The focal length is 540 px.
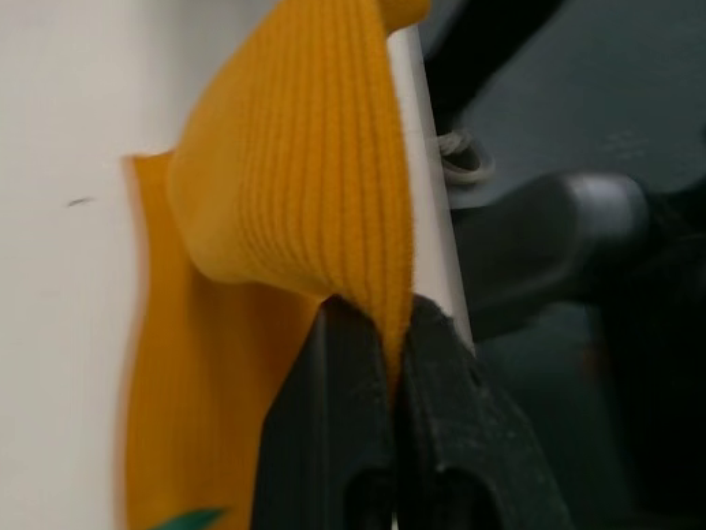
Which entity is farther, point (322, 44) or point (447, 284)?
point (447, 284)

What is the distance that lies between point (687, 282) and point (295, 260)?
322 mm

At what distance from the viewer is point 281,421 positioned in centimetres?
6.5

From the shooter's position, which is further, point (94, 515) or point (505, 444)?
point (94, 515)

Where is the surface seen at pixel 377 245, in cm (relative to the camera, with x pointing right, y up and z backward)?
(0.3, 0.3, -7.3)

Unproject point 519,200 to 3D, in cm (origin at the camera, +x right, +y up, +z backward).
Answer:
(12.8, 5.0, -42.4)

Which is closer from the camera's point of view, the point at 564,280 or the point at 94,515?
the point at 94,515

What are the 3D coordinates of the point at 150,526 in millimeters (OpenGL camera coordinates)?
(-66, -86, -175)

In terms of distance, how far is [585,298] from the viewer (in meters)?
0.404

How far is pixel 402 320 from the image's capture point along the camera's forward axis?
0.072 m

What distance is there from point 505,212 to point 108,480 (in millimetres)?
341

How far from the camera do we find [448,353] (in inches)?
2.73

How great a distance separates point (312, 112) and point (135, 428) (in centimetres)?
14.9

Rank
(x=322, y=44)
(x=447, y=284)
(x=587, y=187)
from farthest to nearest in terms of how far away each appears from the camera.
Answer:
(x=587, y=187) → (x=447, y=284) → (x=322, y=44)

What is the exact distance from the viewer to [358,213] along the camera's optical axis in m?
0.074

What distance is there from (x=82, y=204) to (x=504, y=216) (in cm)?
30.8

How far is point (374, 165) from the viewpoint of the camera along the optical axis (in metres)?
0.075

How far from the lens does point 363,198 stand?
7.4 cm

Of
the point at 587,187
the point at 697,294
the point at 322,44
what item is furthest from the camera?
the point at 587,187

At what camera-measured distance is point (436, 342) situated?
0.071m

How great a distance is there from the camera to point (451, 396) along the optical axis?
65 mm
